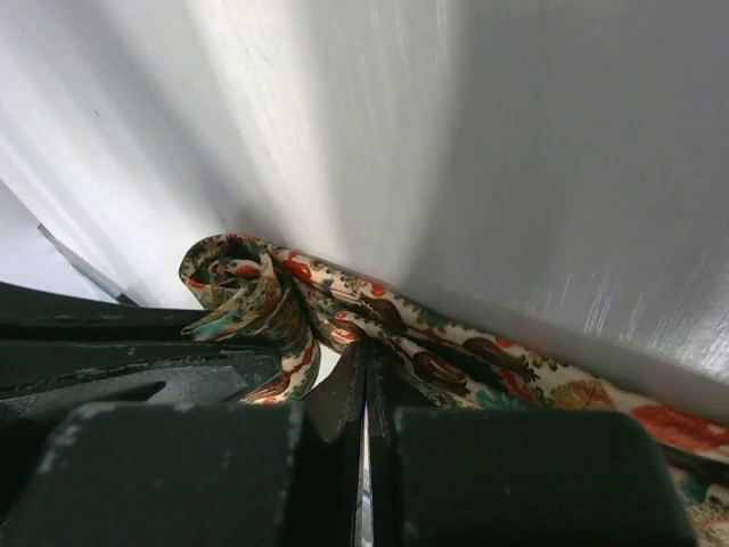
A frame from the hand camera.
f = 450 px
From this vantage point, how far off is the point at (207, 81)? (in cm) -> 12.3 centimetres.
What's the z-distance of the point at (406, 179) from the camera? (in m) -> 0.098 metres.
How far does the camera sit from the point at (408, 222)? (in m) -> 0.107 metres.
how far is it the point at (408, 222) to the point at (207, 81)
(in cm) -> 6.9 centimetres.
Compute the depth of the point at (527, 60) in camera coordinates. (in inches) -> 2.5 inches.
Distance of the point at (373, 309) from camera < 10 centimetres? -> Nope.
